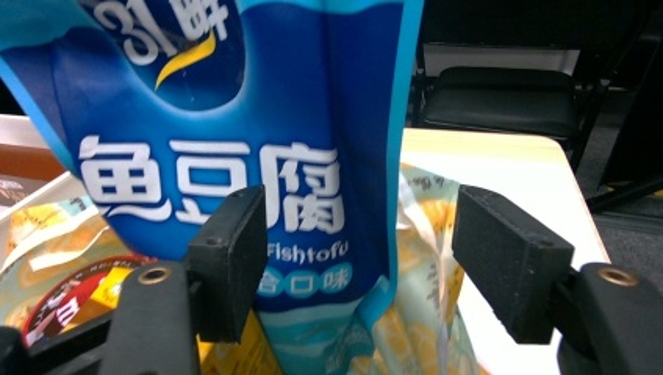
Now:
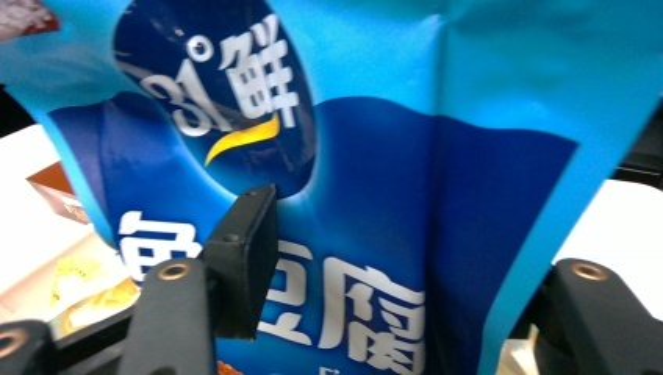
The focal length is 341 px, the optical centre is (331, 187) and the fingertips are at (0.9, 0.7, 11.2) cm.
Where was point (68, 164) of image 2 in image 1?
[23, 100]
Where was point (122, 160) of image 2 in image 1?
[77, 91]
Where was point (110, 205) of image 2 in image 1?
[68, 133]
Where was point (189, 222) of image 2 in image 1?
[144, 141]
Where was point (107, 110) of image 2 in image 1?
[58, 47]
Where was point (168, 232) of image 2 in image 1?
[125, 152]
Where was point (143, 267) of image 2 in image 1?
[103, 189]
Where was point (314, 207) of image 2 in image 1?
[248, 106]
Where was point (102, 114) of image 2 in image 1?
[54, 53]
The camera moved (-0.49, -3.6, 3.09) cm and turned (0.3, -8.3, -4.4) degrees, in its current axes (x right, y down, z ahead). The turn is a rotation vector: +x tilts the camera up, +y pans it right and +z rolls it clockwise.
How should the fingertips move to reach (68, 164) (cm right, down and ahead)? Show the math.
Same point in image 1: (23, 100)
Lens distortion: small
Without the rotation = (23, 100) rotated by (-0.3, 8.3, 4.4) degrees = (109, 92)
Parallax in y = 92 - 164 = -72 px
Pixels from centre = 92 - 187 = -95 px
Depth = (focal length × move down - pixels from centre × move ahead) / parallax = (341 × (-3.6) - (-95) × 3.09) / (-72) = (-1227.6 - (-293.55)) / (-72) = -934.05 / (-72) = 13.0 cm
Right of the camera = (x - centre x) × depth / focal length = (68 - 331) × 13.0 / 341 = -10.0 cm
Down from the camera = (y - centre y) × depth / focal length = (164 - 187) × 13.0 / 341 = -0.9 cm
From the fingertips = (right, down, depth) - fingertips = (-10.0, -0.9, 13.0) - (0.9, 0.7, 11.2) = (-10.9, -1.6, 1.8) cm
Between the fingers? no
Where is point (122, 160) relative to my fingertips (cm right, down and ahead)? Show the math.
Same point in image 1: (77, 91)
Lens distortion: small
Without the rotation = (77, 91) rotated by (-0.3, 8.3, 4.4) degrees = (154, 85)
Parallax in y = 85 - 160 = -75 px
Pixels from centre = 85 - 187 = -102 px
Depth = (focal length × move down - pixels from centre × move ahead) / parallax = (341 × (-3.6) - (-102) × 3.09) / (-75) = (-1227.6 - (-315.18)) / (-75) = -912.42 / (-75) = 12.2 cm
Right of the camera = (x - centre x) × depth / focal length = (122 - 331) × 12.2 / 341 = -7.5 cm
Down from the camera = (y - centre y) × depth / focal length = (160 - 187) × 12.2 / 341 = -1.0 cm
From the fingertips = (right, down, depth) - fingertips = (-7.5, -1.0, 12.2) - (0.9, 0.7, 11.2) = (-8.4, -1.7, 1.0) cm
Between the fingers? no
